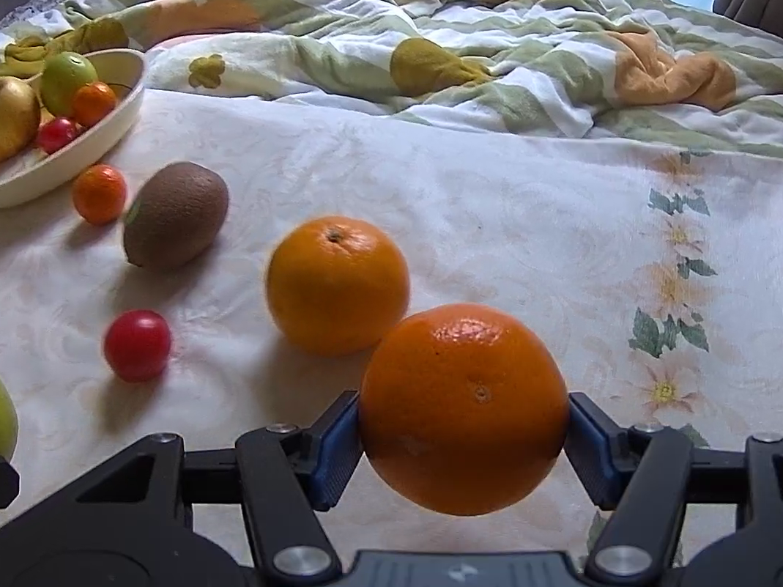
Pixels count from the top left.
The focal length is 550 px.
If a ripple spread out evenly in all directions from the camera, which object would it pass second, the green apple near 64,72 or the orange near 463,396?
The green apple

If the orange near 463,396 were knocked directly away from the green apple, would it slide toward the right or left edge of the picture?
Right

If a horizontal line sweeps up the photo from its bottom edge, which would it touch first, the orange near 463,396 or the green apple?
The orange

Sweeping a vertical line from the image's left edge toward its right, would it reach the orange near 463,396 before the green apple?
No

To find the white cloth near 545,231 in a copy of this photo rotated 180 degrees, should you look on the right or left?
Left

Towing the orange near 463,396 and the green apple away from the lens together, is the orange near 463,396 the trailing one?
Yes

